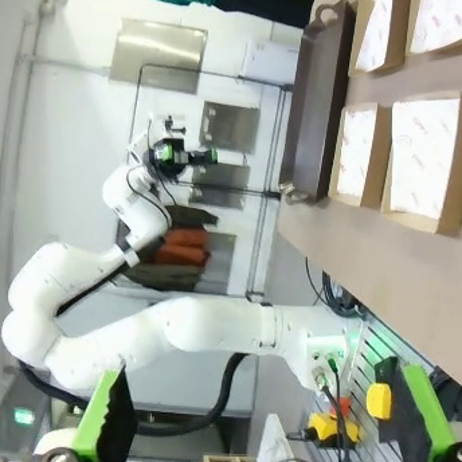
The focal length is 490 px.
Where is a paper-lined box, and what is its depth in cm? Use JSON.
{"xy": [361, 155], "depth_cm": 66.8}
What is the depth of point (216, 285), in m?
4.56
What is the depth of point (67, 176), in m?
4.25
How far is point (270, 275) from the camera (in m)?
4.39
